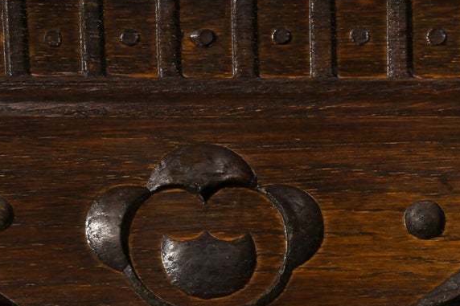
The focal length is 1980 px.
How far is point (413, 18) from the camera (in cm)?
61.8
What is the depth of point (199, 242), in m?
0.629
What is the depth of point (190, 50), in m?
0.620
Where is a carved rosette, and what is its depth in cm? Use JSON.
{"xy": [205, 235], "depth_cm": 62.8}
